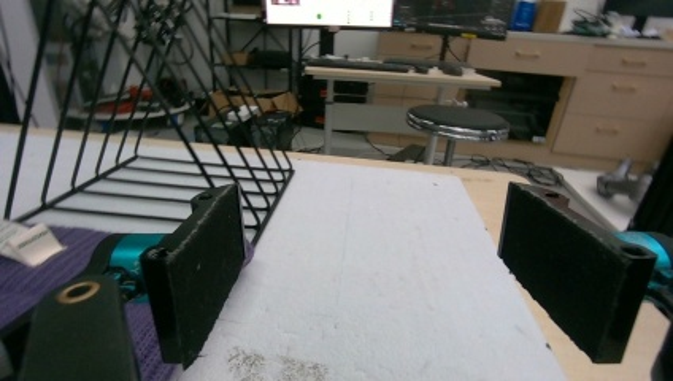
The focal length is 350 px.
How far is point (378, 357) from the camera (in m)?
0.178
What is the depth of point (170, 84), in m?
2.955
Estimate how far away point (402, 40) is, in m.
2.262
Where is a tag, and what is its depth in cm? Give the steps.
Pixel: (24, 242)
Edge pixels: (27, 265), (33, 226)
Size in pixels = √((33 − 27)² + (265 − 226)²) = 39 px
True size ≈ 2.3 cm
Depth = focal length × true size ÷ size in pixels = 350 × 2.3 ÷ 39 = 20.6 cm
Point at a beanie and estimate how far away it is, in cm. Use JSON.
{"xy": [40, 262], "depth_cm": 20.1}
